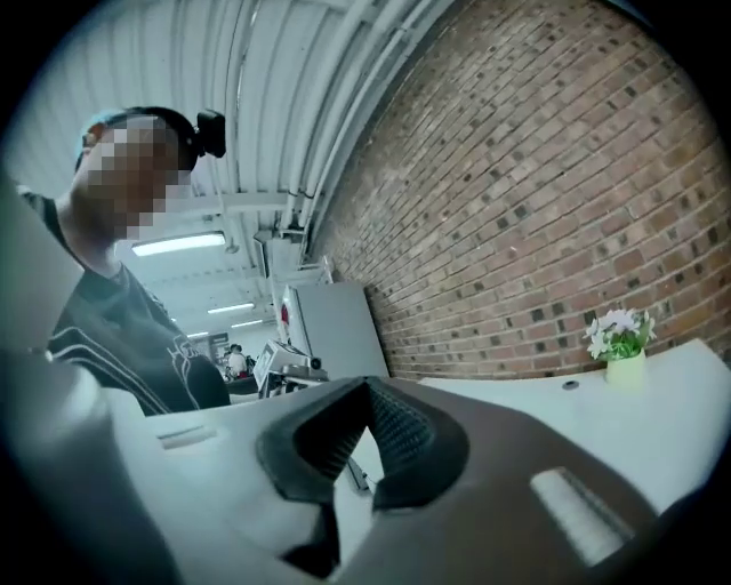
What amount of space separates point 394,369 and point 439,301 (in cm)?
68.6

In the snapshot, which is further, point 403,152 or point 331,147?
point 331,147

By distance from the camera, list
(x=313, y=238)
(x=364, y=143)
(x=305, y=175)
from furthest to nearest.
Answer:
(x=313, y=238) → (x=305, y=175) → (x=364, y=143)

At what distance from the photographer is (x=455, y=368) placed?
30.82 inches

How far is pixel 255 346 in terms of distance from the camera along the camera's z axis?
2885 mm

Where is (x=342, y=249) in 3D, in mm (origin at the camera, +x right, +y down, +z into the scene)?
(-231, -418, 1663)

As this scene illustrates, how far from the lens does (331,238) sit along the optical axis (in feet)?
6.061

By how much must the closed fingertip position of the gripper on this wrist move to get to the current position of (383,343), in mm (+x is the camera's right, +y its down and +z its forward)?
(144, 345, 1198)

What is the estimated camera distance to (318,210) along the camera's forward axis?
6.922 ft

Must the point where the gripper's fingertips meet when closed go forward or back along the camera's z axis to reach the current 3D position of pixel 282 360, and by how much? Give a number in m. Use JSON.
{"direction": "forward", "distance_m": 0.129}

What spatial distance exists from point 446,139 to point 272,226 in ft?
7.965

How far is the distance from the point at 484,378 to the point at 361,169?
156.0 cm

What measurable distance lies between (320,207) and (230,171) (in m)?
1.106

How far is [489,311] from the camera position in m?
0.614

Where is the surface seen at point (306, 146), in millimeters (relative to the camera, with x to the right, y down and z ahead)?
(-450, -1112, 1056)

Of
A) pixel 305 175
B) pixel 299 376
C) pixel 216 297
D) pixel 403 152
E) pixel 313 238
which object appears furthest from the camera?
pixel 216 297

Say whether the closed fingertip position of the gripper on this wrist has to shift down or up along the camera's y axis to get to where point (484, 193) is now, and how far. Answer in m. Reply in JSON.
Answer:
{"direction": "up", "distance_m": 0.436}

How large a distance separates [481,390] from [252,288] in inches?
152.43

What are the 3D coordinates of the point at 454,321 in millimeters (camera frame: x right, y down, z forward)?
(421, 141, 766)

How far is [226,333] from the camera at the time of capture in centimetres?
270.4

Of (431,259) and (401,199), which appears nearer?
(431,259)

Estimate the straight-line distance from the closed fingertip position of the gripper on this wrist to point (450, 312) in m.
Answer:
0.788

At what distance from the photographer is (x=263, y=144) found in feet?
3.828

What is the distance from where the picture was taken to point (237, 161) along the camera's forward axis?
122.0 centimetres

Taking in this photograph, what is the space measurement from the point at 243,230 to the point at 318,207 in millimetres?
1153

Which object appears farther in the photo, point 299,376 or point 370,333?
point 370,333

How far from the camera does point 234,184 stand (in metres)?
1.401
